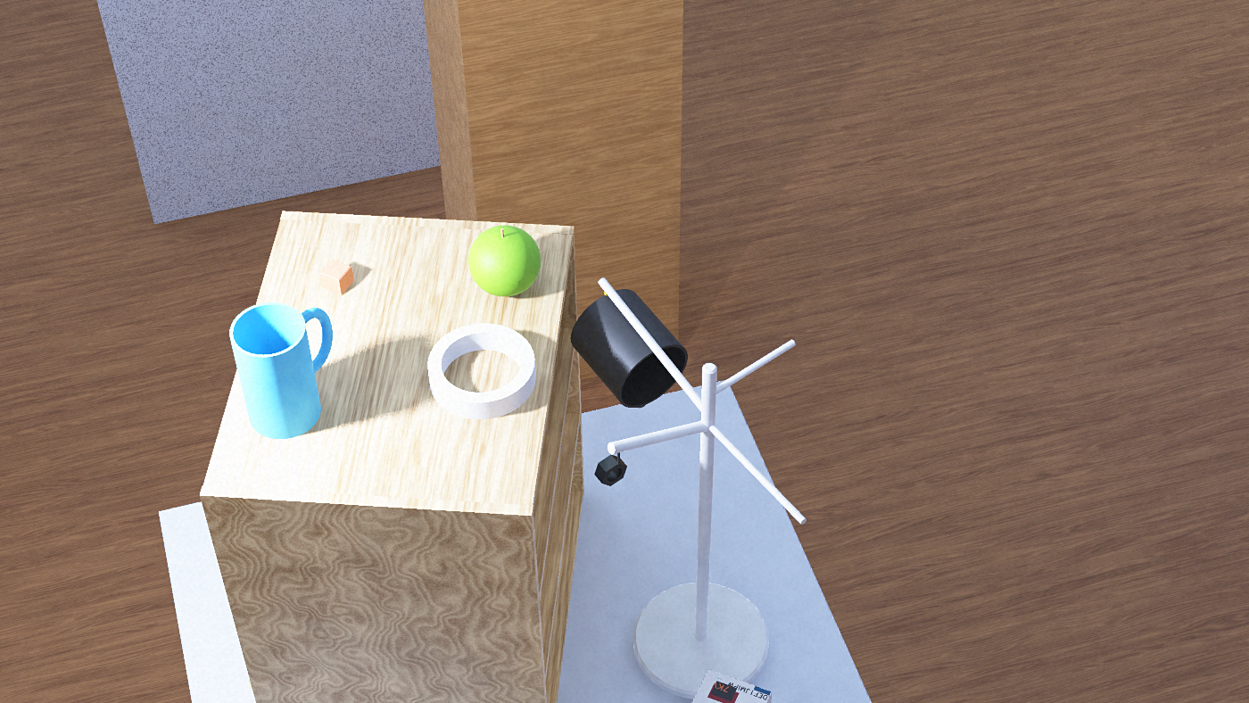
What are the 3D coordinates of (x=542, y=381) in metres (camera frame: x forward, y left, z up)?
(1.881, 0.078, -0.028)

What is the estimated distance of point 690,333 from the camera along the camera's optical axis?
363.5 centimetres

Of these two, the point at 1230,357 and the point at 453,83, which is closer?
the point at 453,83

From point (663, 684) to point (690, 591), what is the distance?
0.125 meters

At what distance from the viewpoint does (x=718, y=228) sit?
12.534 ft

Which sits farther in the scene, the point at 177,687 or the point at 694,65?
the point at 694,65

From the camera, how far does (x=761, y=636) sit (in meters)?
2.182

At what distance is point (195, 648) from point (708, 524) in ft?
1.994

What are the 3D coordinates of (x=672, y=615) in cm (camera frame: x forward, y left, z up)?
(220.3, -5.3, -29.4)

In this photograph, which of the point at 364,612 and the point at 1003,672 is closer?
the point at 364,612

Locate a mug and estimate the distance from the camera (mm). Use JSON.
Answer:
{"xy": [283, 374], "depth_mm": 1773}

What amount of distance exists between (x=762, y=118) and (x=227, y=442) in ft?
7.760

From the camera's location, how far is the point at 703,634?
217.0 cm

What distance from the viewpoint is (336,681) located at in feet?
6.570

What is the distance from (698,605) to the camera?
2.130 meters

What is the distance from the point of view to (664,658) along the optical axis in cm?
216.4

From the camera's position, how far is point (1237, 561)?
3.275 metres

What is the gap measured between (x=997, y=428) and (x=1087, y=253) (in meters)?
0.488
